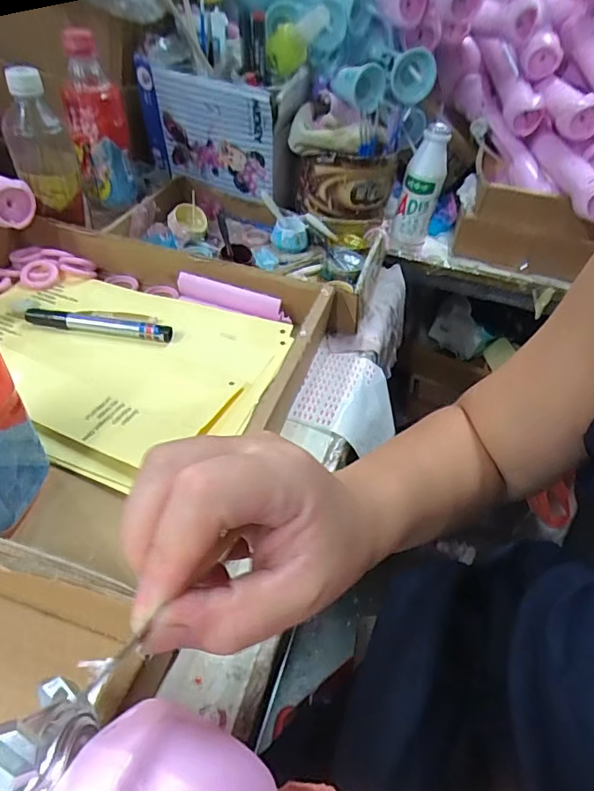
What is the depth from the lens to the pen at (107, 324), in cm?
46.6
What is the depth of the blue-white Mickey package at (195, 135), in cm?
59.3
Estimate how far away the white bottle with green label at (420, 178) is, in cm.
64.8
